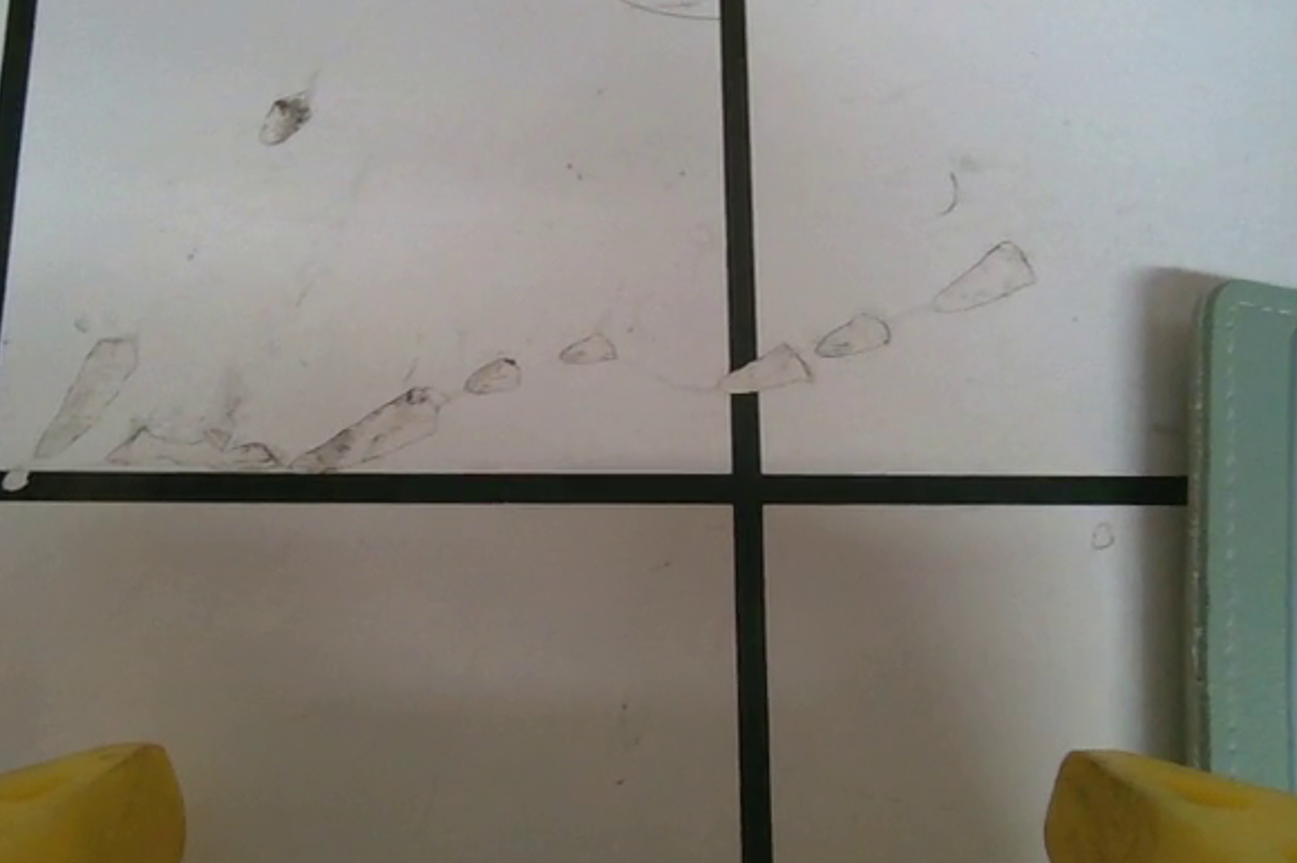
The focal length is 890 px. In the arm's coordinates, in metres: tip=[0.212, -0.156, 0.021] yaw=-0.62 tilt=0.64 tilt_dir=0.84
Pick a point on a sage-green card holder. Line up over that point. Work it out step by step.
Sage-green card holder: pixel (1255, 522)
Going straight down, the gripper lands at: (603, 767)
Offset right in the image ~ 0.088 m
Offset up in the image ~ 0.031 m
Image right, in the arm's axes = (cos(yaw), sin(yaw)) = (cos(-0.62), sin(-0.62)) = (0.814, -0.581)
Image up, in the arm's axes = (-sin(yaw), cos(yaw)) = (0.581, 0.814)
Move = offset right * image right + offset up * image up = 0.088 * (0.814, -0.581) + 0.031 * (0.581, 0.814) = (0.090, -0.026) m
Goal = tip + move = (0.212, -0.156) + (0.090, -0.026) = (0.302, -0.182) m
Distance to move = sqrt(0.090**2 + (-0.026)**2) = 0.094 m
Already lined up (within 0.02 m)? 0.094 >= 0.02, so no
